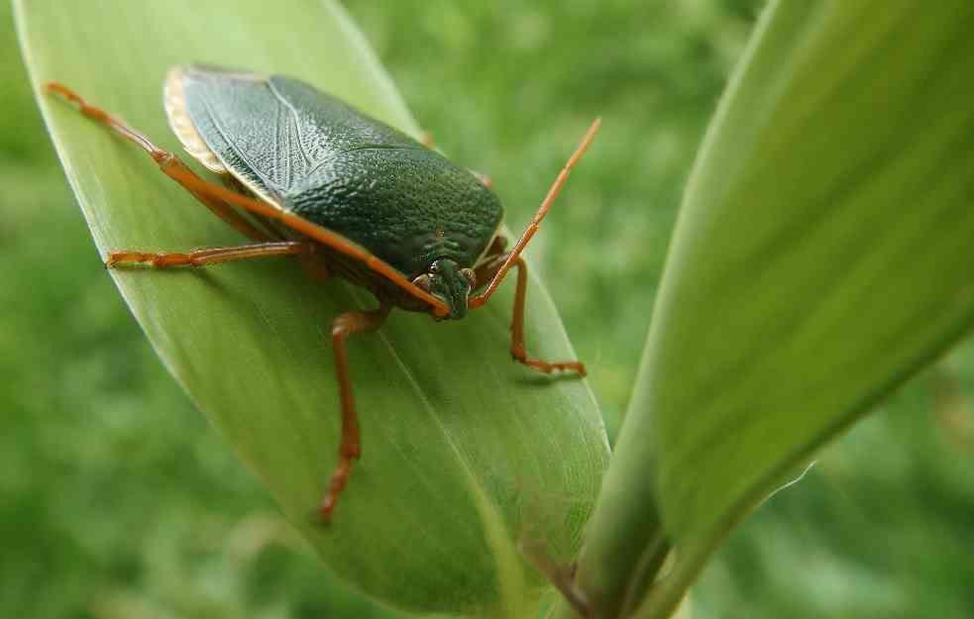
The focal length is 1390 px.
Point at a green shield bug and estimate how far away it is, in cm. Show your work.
Position in the image: (335, 208)
Edge pixels: (46, 85), (581, 366)
Size in pixels = sqrt((581 - 46)^2 + (366 - 85)^2) = 604 px
True size: about 1.5 cm
Distance = focal length * true size / size in pixels = 1390 * 1.5 / 604 = 3.5 cm
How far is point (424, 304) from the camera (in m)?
0.033
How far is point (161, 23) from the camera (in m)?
0.034
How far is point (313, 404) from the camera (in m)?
0.028
